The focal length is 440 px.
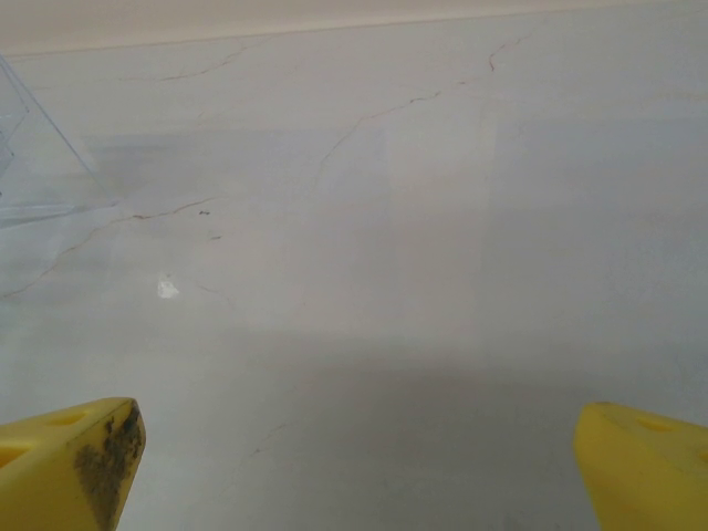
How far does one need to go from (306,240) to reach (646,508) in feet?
0.58

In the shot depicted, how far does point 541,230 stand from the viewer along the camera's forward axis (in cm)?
20.7

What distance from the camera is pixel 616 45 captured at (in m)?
0.30

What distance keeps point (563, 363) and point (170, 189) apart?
0.775 ft

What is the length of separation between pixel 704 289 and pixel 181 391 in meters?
0.22

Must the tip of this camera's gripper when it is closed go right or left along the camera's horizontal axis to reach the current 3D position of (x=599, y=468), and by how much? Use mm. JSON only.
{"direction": "right", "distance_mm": 48}

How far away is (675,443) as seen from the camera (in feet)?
0.23

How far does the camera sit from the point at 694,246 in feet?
0.62

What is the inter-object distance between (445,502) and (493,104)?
23.4 cm

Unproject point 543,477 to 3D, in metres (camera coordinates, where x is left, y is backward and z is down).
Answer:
(-0.064, -0.143, 0.070)

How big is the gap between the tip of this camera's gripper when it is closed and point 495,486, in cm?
7.8

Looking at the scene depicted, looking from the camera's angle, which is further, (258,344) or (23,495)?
(258,344)

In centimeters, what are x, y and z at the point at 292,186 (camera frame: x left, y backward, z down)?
(3.5, -25.5, -4.6)

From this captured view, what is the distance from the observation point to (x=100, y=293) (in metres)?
0.22

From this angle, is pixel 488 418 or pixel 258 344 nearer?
pixel 488 418

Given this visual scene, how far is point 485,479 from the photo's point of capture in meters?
0.14

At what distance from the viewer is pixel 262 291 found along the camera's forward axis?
8.22 inches

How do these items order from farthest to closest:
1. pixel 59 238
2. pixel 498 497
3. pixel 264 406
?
pixel 59 238 → pixel 264 406 → pixel 498 497

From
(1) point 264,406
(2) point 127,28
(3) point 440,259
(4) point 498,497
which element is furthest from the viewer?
(2) point 127,28

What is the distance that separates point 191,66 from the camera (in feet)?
1.24

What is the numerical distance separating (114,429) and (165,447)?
0.10 meters

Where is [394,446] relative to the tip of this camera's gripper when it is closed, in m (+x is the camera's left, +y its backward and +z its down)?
(-0.014, -0.062, 0.031)

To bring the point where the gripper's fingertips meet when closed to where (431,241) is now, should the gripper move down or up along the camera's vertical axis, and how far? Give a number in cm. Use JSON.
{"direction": "up", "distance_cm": 4.5}

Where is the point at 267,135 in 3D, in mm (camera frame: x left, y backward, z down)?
(57, -292, -88)

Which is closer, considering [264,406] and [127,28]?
[264,406]

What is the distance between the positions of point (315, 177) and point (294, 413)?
0.14m

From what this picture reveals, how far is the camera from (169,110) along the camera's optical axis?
334mm
